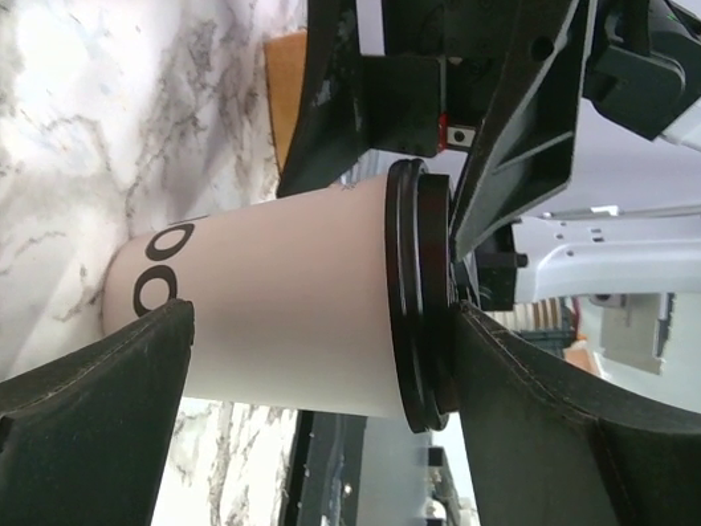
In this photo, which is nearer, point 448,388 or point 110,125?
point 448,388

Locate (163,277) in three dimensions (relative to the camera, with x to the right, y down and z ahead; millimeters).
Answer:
(-61, 5, 168)

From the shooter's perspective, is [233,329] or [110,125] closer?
[233,329]

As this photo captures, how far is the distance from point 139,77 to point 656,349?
744 millimetres

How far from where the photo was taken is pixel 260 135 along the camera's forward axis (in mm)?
319

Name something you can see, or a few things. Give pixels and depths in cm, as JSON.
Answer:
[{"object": "cup", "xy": [282, 308], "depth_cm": 15.0}]

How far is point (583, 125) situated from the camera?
704mm

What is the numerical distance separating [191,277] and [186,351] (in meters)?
0.029

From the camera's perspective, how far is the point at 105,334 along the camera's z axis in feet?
0.579

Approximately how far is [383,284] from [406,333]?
0.56 inches

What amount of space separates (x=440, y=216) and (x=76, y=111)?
0.126 m

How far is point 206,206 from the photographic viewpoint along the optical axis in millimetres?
249

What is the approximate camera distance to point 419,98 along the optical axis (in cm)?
25.1

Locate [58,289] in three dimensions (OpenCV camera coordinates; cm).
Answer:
(-9.1, 0.8, 15.9)

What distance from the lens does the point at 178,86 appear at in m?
0.232

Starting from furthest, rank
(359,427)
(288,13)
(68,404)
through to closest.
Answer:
(359,427), (288,13), (68,404)

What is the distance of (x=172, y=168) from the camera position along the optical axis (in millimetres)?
224

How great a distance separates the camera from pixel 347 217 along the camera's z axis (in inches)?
5.86
